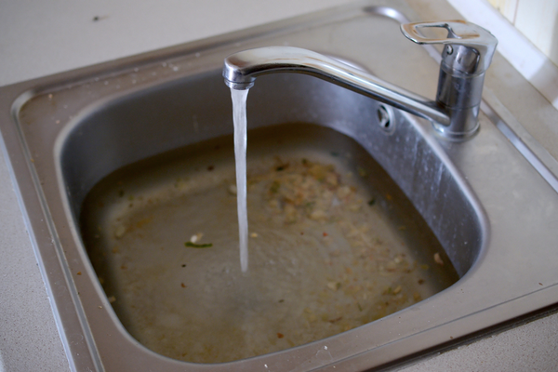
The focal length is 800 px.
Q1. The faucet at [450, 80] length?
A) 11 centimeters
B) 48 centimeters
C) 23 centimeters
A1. C

